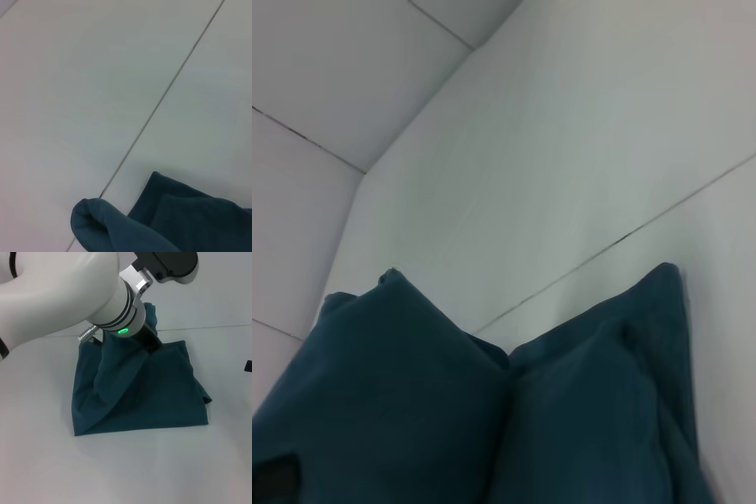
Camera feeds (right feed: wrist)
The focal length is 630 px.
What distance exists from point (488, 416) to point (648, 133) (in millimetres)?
252

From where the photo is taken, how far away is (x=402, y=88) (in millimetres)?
1113

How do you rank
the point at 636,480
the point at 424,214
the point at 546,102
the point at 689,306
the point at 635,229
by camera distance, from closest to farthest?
the point at 636,480, the point at 689,306, the point at 635,229, the point at 546,102, the point at 424,214

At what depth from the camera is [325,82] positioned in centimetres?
110.8

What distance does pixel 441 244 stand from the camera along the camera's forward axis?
0.759 m

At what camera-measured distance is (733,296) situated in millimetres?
351

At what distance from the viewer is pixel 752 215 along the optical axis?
1.207 ft

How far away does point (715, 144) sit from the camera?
42.6 cm

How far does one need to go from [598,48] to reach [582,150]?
0.454 ft

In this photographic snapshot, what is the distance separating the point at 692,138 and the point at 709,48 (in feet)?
0.278

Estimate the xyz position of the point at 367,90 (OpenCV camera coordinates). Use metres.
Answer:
(-0.240, -0.283, 1.120)

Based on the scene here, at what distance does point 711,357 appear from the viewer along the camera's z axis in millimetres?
343

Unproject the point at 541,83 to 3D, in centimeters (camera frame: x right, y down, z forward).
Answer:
(4.3, -19.5, 73.8)

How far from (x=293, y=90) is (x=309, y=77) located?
47mm

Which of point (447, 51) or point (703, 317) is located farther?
point (447, 51)

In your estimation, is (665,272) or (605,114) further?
(605,114)

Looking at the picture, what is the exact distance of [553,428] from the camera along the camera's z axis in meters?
0.383

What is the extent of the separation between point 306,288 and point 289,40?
16.34 inches

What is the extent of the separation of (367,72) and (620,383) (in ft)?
2.860

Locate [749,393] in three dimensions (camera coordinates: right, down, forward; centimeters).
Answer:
(12.0, 6.9, 31.4)

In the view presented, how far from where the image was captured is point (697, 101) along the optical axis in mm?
466

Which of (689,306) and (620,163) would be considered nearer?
(689,306)

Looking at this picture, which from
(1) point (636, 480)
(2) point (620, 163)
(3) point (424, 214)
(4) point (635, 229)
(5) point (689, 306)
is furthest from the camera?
(3) point (424, 214)
